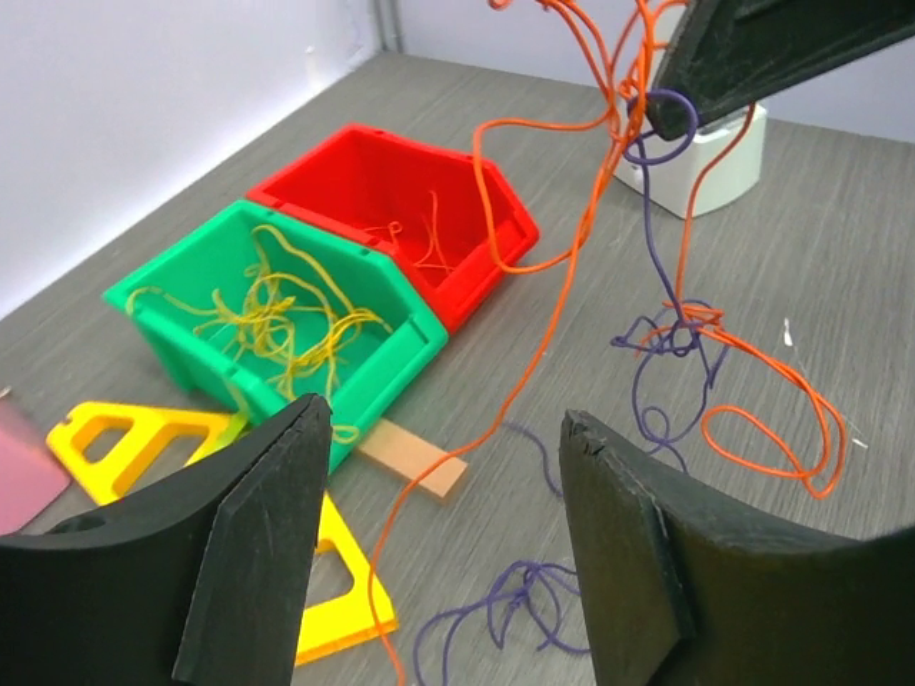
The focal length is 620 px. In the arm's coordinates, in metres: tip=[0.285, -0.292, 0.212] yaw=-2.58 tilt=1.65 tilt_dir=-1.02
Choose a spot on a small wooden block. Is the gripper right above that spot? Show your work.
Small wooden block: at (395, 449)
Spot straight below the gripper: (499, 677)
Gap right in the picture ~ -0.054 m
Gap up in the picture ~ 0.121 m
Picture right, in the arm's axes = (cos(yaw), sin(yaw)) = (cos(-2.58), sin(-2.58)) = (-0.846, -0.533)
Picture up, in the arm's axes = (-sin(yaw), cos(yaw)) = (0.533, -0.846)
Move = gap right * picture right + gap up * picture up = -0.054 * (-0.846, -0.533) + 0.121 * (0.533, -0.846) = (0.110, -0.074) m
Goal = tip + move = (0.285, -0.292) + (0.110, -0.074) = (0.395, -0.366) m
Length of the move = sqrt(0.110**2 + (-0.074)**2) = 0.133 m
Lined up (within 0.02 m)? 0.133 >= 0.02, so no
